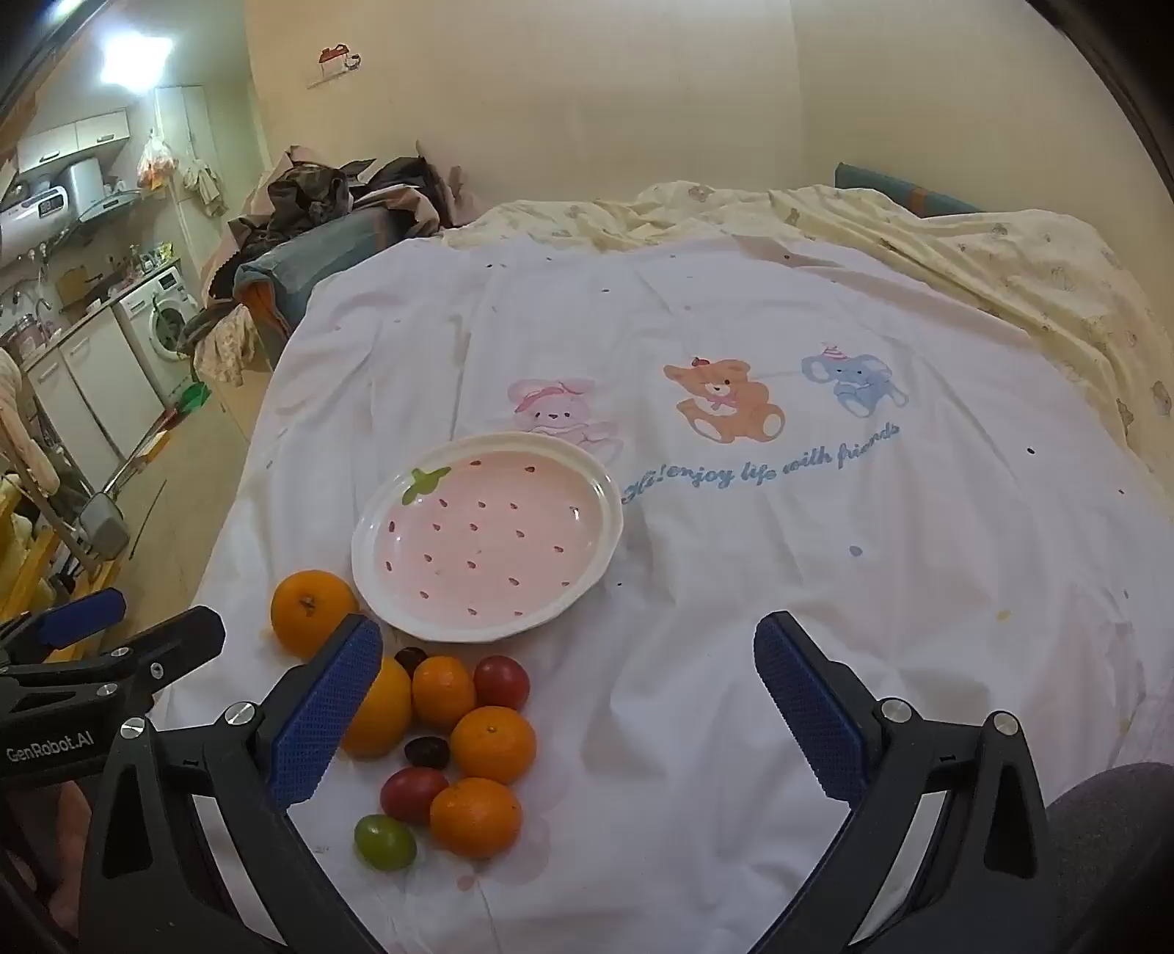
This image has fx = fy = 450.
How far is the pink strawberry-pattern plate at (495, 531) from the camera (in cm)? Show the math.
Real size ≈ 19.6 cm
Edges: (355, 582), (618, 491)
Apparent size = sqrt((618 - 355)^2 + (582 - 491)^2) = 278 px
Depth = focal length * real size / apparent size = 450 * 19.6 / 278 = 31.7 cm
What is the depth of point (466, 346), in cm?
49.7
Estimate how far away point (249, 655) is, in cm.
24.3
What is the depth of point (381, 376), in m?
0.50
